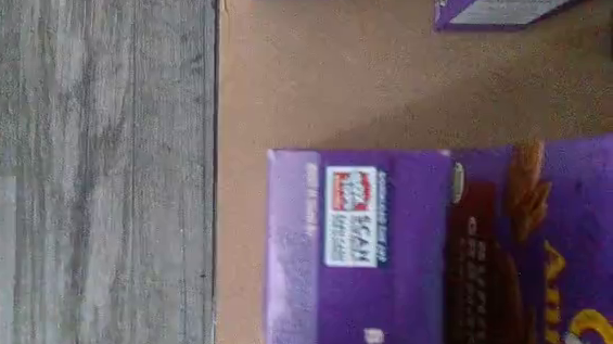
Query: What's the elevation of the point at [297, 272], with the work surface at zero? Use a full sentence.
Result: The point at [297, 272] is 0.203 metres above the work surface.
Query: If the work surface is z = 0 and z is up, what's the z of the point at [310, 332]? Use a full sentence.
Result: The point at [310, 332] is 0.204 metres above the work surface.
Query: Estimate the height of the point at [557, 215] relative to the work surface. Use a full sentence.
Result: The point at [557, 215] is 0.147 metres above the work surface.
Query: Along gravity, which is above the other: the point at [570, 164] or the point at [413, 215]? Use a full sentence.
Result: Of the point at [570, 164] and the point at [413, 215], the point at [413, 215] is higher.
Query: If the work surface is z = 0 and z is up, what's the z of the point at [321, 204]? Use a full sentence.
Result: Measured up from the work surface, the point at [321, 204] is at 0.203 metres.
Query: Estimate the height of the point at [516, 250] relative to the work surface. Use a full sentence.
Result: Measured up from the work surface, the point at [516, 250] is at 0.113 metres.
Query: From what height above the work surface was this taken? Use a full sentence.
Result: The camera is 0.366 metres above the work surface.
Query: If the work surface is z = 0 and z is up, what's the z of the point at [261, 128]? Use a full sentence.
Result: The point at [261, 128] is 0.000 metres above the work surface.
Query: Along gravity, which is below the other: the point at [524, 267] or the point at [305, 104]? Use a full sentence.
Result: Of the point at [524, 267] and the point at [305, 104], the point at [305, 104] is lower.
